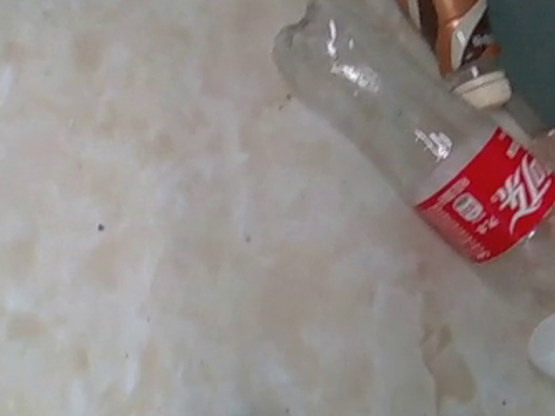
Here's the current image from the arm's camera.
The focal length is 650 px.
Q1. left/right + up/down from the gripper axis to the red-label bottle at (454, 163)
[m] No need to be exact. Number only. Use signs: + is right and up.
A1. [0.10, -0.08]

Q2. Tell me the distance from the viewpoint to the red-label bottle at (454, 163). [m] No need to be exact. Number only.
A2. 0.33

